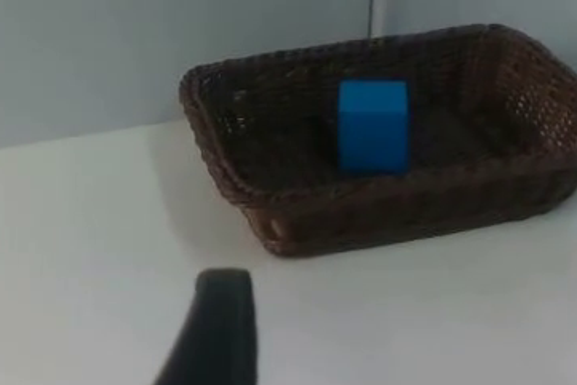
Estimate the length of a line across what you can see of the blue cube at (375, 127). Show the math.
True size ≈ 5.1 cm
Endpoints: (338, 127), (409, 127)
Apparent size = 409 - 338 = 71 px
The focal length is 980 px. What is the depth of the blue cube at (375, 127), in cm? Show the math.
Depth = focal length · true size / apparent size = 980 · 5.1 / 71 = 70.4 cm
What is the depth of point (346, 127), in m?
0.710
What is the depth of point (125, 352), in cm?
61.0
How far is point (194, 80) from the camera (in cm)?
75.1
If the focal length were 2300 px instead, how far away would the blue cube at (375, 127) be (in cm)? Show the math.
Depth = focal length · true size / apparent size = 2300 · 5.1 / 71 = 165.2 cm
